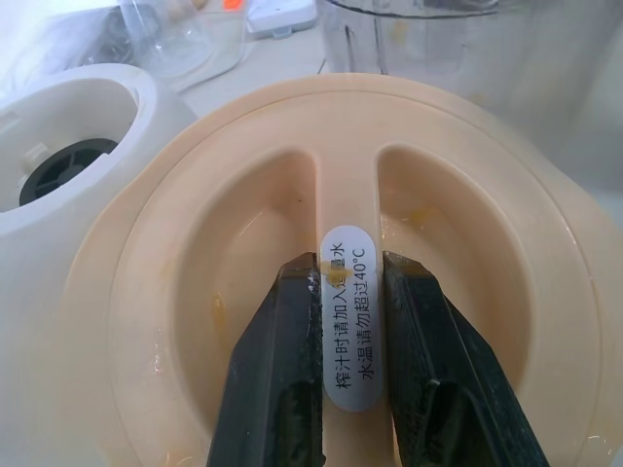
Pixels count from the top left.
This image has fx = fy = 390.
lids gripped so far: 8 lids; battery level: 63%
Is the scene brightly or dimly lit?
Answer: The scene is brightly lit, with the top left looking washed out.
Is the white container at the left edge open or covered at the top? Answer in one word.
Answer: Open
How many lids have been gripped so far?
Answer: 8 lids have been gripped so far.
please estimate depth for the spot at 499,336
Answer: 101mm.
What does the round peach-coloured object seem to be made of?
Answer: It seems to be made of smooth plastic.
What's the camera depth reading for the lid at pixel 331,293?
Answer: 83mm.
